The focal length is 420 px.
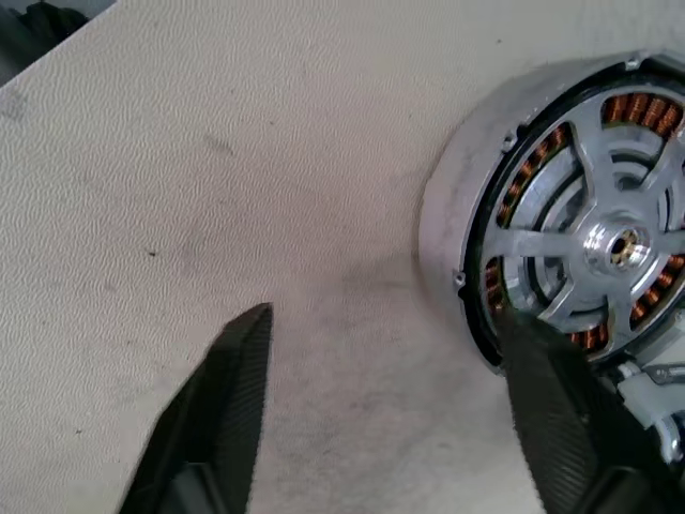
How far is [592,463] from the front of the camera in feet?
0.205

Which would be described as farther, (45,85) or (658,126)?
(658,126)

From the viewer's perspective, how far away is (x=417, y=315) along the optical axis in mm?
150

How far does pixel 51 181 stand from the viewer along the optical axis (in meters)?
0.106

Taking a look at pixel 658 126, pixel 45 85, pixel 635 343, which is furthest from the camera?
pixel 635 343

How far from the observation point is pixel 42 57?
0.098 metres

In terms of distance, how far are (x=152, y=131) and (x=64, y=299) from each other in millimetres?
52

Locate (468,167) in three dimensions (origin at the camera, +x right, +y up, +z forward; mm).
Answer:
(37, 25, 118)

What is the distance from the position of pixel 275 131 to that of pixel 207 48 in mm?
26

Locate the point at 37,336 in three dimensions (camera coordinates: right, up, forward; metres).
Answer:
(-0.082, -0.022, 0.116)

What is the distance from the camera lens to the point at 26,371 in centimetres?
11.8

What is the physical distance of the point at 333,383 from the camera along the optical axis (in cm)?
14.8

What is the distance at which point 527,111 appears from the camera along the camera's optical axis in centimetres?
10.8

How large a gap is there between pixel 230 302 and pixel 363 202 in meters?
0.050

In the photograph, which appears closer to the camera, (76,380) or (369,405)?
(76,380)

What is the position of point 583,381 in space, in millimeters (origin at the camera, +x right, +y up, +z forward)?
(43, -22, 73)

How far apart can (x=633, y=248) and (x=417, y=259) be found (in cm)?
6.6

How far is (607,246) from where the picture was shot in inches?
4.96

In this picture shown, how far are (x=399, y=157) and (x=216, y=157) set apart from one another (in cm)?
5.4

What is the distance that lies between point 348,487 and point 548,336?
0.117 metres

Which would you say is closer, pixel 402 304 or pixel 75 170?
pixel 75 170

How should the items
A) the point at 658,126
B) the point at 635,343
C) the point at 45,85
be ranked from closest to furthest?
the point at 45,85 < the point at 658,126 < the point at 635,343

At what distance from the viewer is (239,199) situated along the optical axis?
120mm
